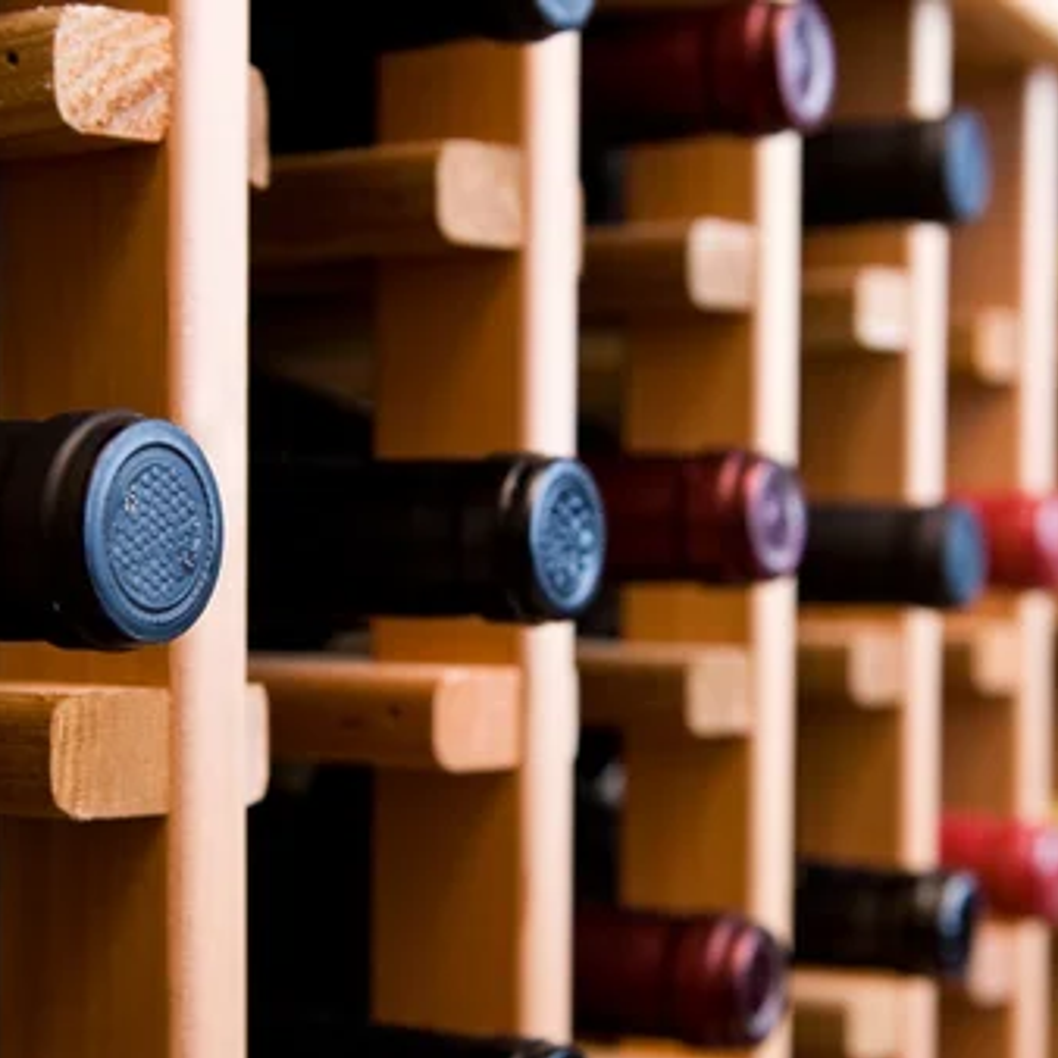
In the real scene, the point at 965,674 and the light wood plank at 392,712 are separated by 34 cm, point to point.
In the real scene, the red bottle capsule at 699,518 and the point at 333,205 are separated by 11 cm, point to point.
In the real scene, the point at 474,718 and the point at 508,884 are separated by 4 cm, point to point.
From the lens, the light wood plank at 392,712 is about 74 cm away.
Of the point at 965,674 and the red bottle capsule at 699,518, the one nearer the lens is the red bottle capsule at 699,518.
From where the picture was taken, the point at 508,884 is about 77 cm away.
